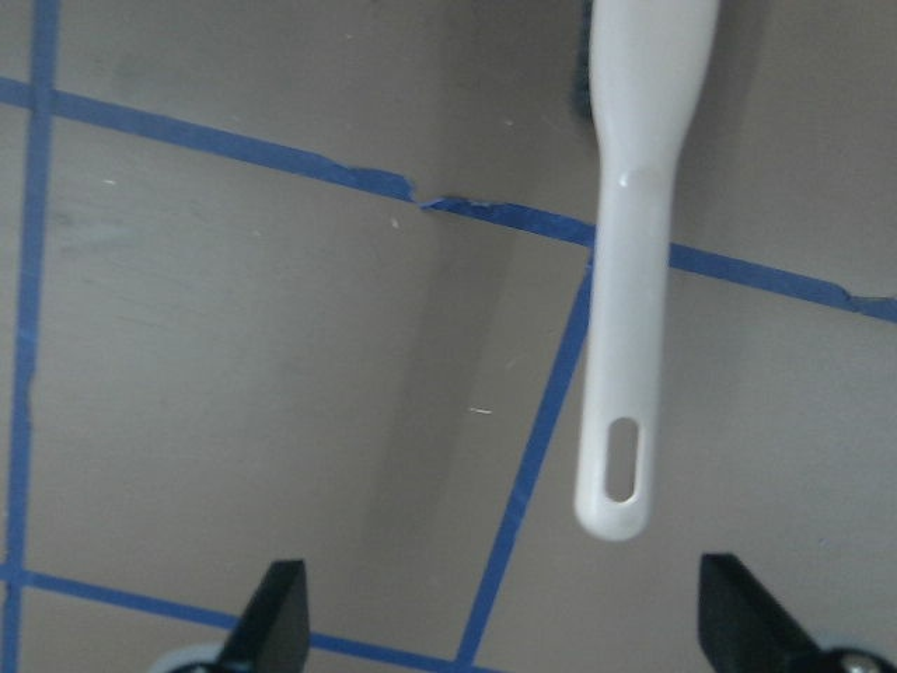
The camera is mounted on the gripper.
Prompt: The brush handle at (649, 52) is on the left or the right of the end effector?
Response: right

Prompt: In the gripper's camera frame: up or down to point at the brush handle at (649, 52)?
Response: up

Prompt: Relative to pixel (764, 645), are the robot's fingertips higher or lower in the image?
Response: higher

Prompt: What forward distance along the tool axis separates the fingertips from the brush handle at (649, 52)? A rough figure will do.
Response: about 5 centimetres

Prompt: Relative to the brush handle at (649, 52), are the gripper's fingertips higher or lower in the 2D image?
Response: lower

